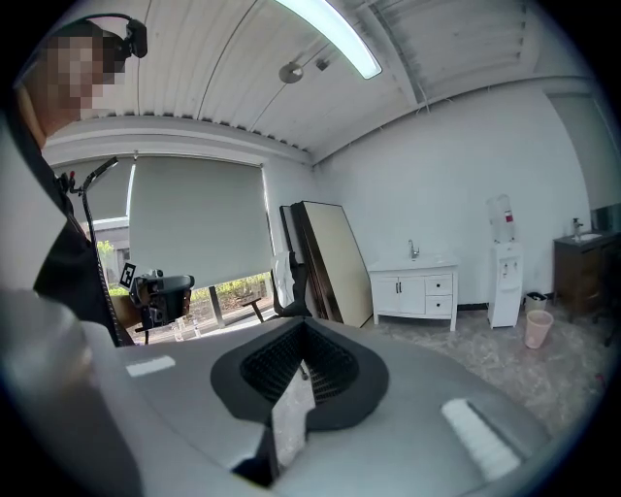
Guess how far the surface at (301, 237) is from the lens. The surface at (301, 237) sits about 195.4cm away.
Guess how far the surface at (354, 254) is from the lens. The surface at (354, 254) sits about 220.4cm away.
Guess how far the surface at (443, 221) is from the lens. The surface at (443, 221) sits about 144.9cm away.
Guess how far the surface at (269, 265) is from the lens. The surface at (269, 265) sits about 207.0cm away.
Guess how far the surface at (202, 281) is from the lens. The surface at (202, 281) sits about 143.5cm away.
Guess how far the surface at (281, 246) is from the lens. The surface at (281, 246) sits about 199.5cm away.
